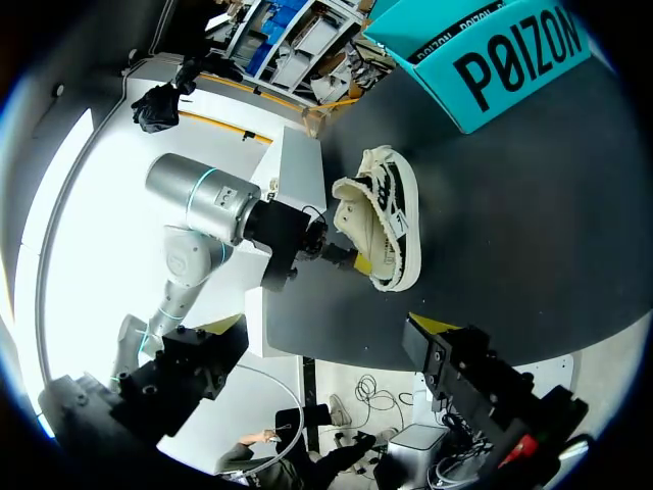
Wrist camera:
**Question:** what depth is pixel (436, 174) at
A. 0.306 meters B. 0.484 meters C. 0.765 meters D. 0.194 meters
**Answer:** A.

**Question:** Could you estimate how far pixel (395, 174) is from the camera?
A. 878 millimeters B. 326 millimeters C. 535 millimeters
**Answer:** B.

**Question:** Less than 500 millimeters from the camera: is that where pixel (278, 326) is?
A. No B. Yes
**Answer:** A.

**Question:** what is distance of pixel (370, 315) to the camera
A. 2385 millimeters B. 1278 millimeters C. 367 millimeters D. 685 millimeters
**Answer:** C.

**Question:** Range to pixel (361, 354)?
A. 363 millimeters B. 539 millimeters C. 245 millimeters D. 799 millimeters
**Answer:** A.

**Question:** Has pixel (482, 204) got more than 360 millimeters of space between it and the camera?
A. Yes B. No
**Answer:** B.

